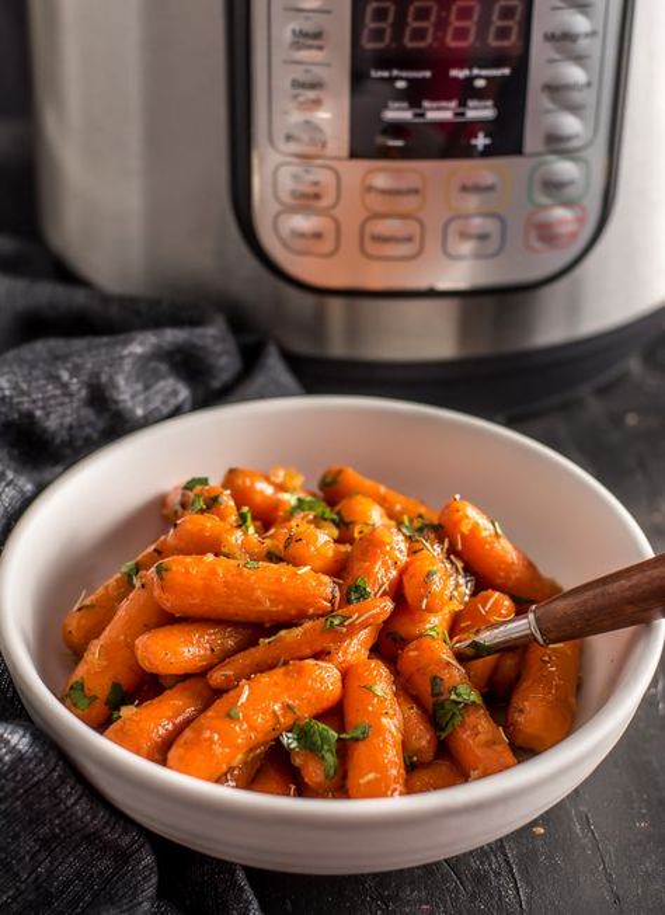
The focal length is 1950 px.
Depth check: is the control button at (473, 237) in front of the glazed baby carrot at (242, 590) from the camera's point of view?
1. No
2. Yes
1. No
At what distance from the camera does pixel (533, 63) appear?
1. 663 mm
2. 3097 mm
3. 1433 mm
1. 663 mm
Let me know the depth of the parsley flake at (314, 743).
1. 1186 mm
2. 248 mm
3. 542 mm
3. 542 mm
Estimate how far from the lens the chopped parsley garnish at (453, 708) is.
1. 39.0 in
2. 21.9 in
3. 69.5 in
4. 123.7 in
2. 21.9 in
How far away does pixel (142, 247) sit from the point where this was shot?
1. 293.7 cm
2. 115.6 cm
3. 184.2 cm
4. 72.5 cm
4. 72.5 cm
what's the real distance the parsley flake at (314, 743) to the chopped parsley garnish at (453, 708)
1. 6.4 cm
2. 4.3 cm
2. 4.3 cm
